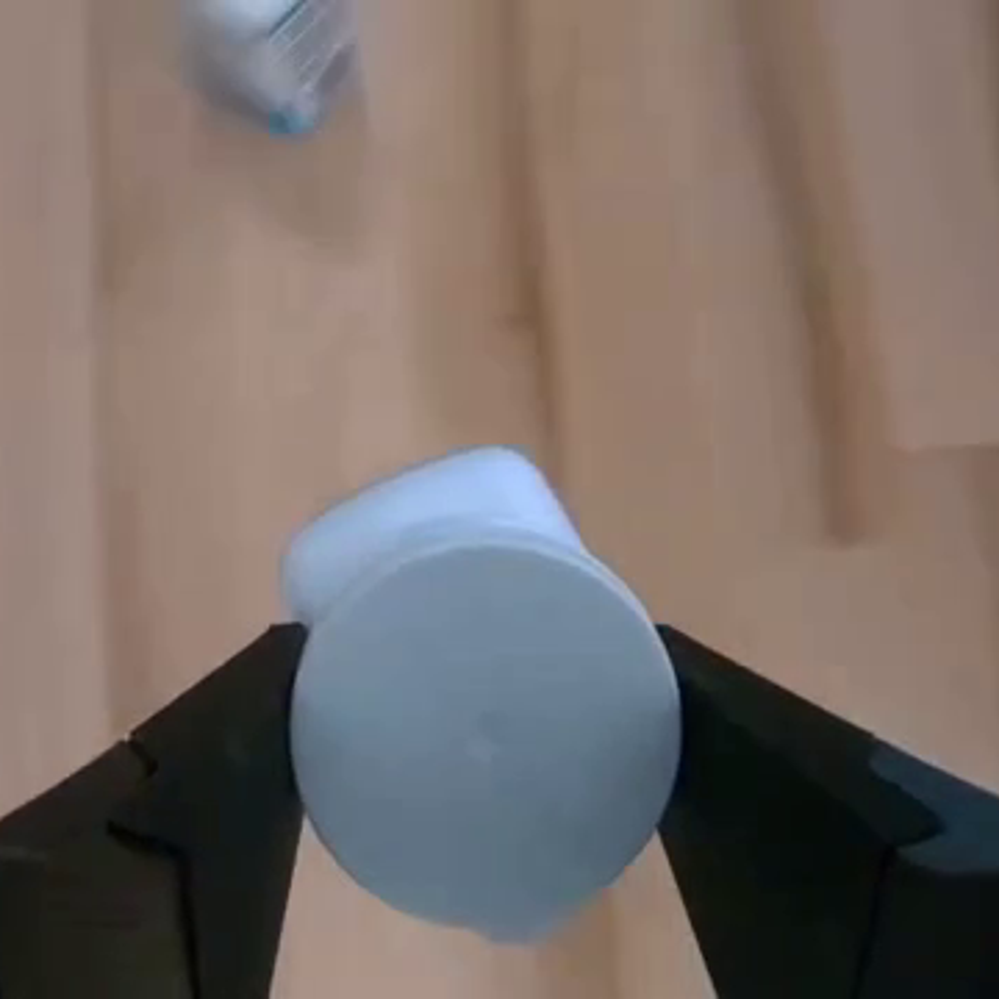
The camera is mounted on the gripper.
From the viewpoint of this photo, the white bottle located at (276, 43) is 0.24 m away.
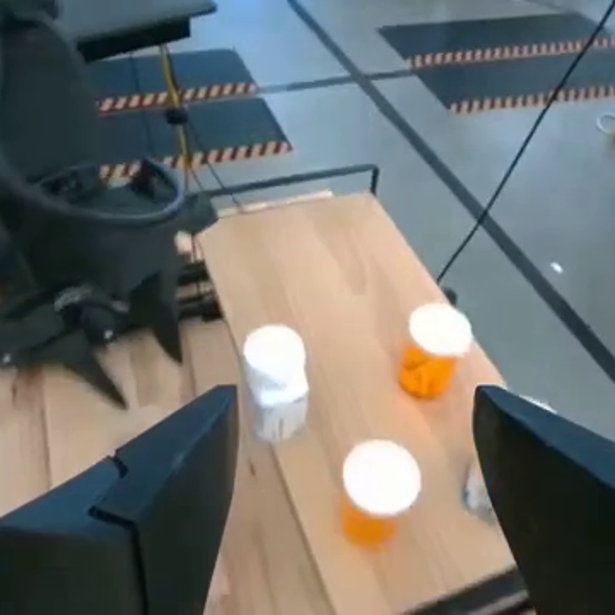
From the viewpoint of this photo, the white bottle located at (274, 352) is 0.35 m away.
